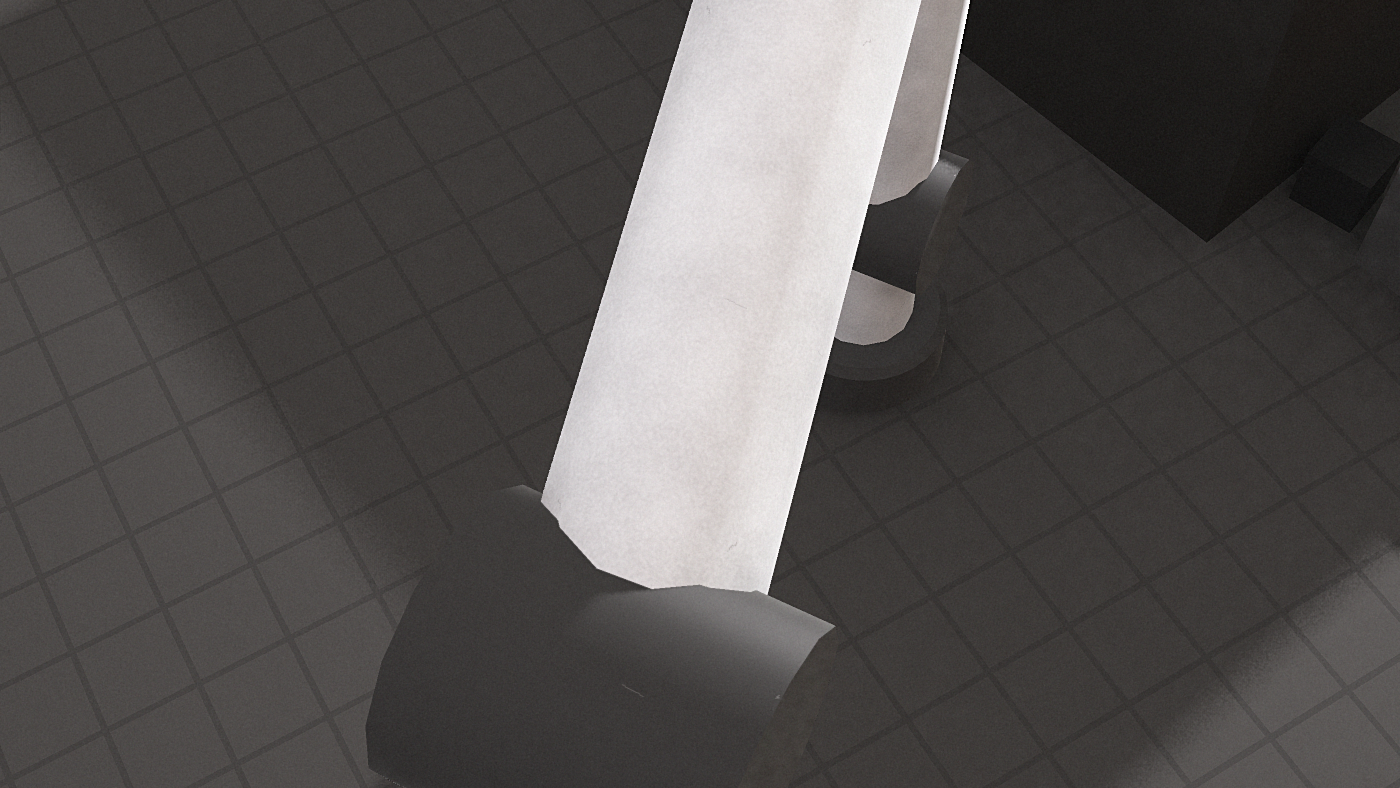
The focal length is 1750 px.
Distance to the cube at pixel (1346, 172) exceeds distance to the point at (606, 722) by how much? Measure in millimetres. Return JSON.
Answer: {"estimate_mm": 546}
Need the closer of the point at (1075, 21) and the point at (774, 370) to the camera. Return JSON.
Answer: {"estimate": "point at (774, 370)"}
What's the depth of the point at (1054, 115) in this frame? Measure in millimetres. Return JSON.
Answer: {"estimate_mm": 899}
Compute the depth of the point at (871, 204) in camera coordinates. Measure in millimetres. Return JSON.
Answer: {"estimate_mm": 710}
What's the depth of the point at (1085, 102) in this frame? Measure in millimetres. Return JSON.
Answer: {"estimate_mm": 873}
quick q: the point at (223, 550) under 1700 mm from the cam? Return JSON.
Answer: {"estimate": true}
